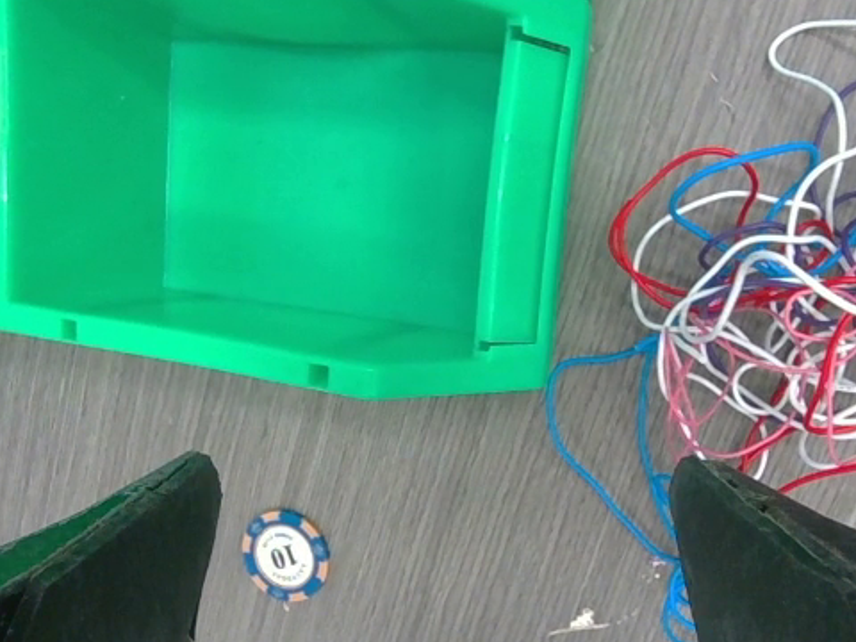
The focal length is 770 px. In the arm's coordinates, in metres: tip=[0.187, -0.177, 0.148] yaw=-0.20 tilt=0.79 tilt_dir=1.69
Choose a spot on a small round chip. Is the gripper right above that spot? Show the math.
Small round chip: at (284, 546)
Going straight down, the gripper lands at: (572, 378)
Error right in the picture ≈ -0.119 m
Error up in the picture ≈ -0.075 m
Picture right, in the arm's axes = (cos(yaw), sin(yaw)) = (cos(-0.20), sin(-0.20)) = (0.980, -0.199)
Picture up, in the arm's axes = (-sin(yaw), cos(yaw)) = (0.199, 0.980)
Move = error right · picture right + error up · picture up = -0.119 · (0.980, -0.199) + (-0.075) · (0.199, 0.980) = (-0.132, -0.050) m
New position = tip + move = (0.187, -0.177) + (-0.132, -0.050) = (0.055, -0.227) m
Distance to move = √((-0.132)² + (-0.050)²) = 0.141 m
Lined up (within 0.02 m)? 0.141 ≥ 0.02, so no
